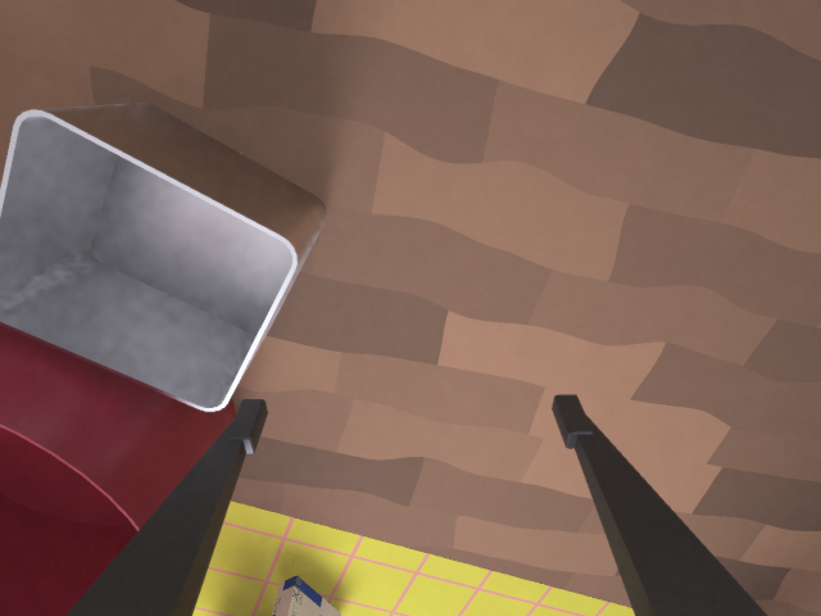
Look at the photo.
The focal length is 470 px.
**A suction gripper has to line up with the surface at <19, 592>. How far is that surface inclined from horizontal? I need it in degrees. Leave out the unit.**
87

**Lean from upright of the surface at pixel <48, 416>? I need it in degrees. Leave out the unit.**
1

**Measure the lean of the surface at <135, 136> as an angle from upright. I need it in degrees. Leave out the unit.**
0

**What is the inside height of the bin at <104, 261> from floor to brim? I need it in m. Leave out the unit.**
0.06

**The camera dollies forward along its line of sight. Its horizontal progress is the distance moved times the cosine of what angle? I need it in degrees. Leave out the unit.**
64

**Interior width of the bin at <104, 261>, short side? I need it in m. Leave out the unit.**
0.08

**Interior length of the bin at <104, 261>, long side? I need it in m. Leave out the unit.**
0.09

